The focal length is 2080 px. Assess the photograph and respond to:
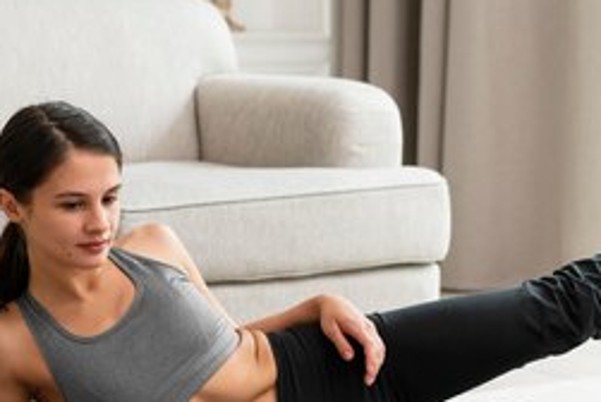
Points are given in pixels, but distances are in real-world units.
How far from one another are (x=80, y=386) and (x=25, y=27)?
5.83ft

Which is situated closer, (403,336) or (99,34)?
(403,336)

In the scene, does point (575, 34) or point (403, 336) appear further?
point (575, 34)

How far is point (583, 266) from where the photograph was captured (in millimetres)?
2732

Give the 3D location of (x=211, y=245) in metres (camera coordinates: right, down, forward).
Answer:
(-0.15, 0.07, 3.50)

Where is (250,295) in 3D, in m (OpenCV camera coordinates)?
(-0.09, 0.16, 3.58)

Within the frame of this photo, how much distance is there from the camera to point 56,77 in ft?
13.7

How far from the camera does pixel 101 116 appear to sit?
4211 mm

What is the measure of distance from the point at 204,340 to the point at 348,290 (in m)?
1.17

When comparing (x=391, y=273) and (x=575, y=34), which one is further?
(x=575, y=34)

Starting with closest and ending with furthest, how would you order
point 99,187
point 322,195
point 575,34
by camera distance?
point 99,187
point 322,195
point 575,34

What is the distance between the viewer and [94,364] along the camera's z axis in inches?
99.2

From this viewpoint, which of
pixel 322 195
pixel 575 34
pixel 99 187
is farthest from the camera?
pixel 575 34

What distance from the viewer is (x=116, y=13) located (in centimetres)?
434

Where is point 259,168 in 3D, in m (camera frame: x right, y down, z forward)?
(-0.08, -0.06, 4.01)

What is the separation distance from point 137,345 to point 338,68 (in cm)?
332

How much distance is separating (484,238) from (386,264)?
63.1 inches

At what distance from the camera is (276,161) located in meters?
4.10

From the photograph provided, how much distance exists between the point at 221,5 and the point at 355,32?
0.37 m

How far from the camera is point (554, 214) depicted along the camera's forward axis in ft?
17.5

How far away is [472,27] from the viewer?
530 cm

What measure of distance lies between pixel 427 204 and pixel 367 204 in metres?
0.16

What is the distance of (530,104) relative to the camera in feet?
17.5
